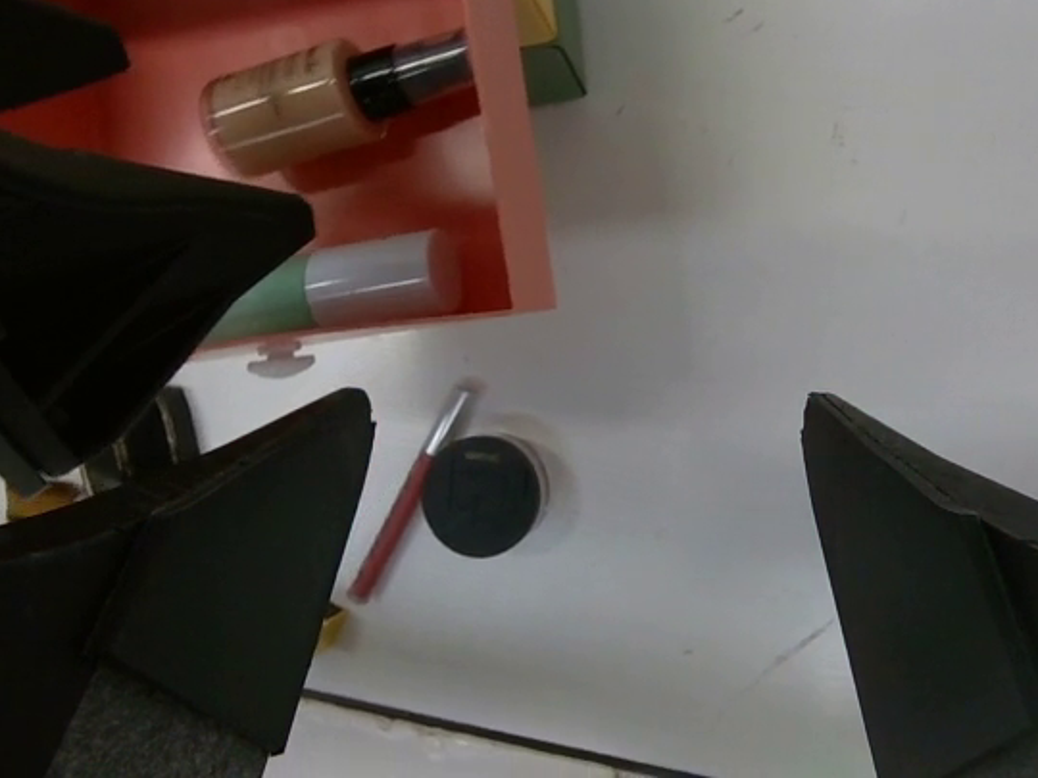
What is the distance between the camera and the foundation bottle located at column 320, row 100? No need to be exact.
0.25 m
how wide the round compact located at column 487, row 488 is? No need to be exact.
0.06 m
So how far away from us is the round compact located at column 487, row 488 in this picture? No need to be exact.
0.38 m
